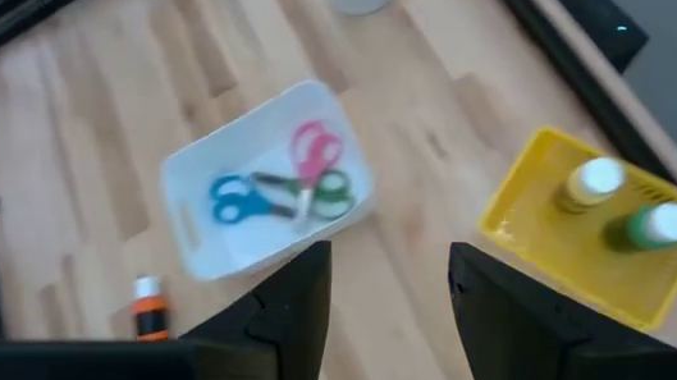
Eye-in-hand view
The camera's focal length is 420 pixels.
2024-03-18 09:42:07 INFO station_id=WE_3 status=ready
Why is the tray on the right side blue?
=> The tray on the right is actually yellow, not blue.
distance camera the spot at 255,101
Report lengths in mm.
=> 519
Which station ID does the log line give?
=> The log line gives the station ID as WE_3.
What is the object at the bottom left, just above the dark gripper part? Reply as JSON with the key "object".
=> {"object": "orange bottle with a white cap and a dark label"}
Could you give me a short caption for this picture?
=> Gripper above a wooden table with trays
